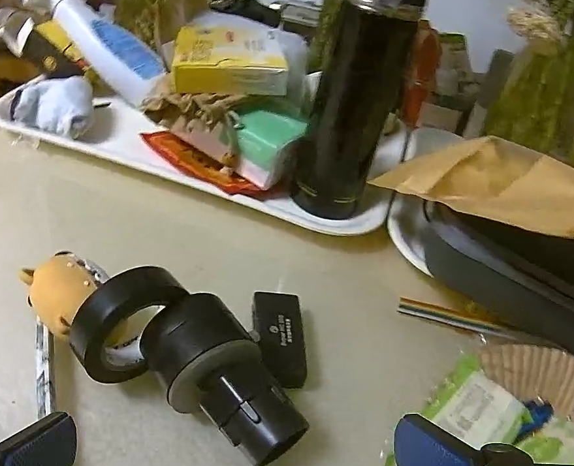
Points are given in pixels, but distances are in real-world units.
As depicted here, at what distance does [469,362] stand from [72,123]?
1.300ft

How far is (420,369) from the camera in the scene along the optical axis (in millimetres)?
326

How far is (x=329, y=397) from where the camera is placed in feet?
0.965

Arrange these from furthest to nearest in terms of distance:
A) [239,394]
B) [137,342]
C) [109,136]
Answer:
[109,136]
[137,342]
[239,394]

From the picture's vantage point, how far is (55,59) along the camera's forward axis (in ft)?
1.605

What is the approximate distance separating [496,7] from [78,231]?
90.7 cm

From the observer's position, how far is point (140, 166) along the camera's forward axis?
1.357 ft

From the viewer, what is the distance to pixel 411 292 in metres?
0.386

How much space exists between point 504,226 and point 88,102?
38.8 cm

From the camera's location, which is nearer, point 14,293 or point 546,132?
point 14,293

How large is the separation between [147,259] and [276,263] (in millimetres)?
98

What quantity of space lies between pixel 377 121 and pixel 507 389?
0.732ft

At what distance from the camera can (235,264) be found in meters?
0.368

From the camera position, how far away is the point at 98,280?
273 millimetres

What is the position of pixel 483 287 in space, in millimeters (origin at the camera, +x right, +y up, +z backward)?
(144, -36, -336)

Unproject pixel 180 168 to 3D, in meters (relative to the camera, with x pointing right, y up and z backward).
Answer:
(-0.095, 0.060, -0.436)

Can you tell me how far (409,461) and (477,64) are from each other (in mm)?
931

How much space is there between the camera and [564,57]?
422 mm

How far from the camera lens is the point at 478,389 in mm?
274

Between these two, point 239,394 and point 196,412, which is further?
point 196,412

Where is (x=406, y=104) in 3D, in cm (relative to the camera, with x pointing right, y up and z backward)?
(19.9, 21.5, -77.9)

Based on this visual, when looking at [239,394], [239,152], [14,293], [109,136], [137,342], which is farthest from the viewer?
[109,136]

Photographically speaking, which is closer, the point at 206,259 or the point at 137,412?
the point at 137,412
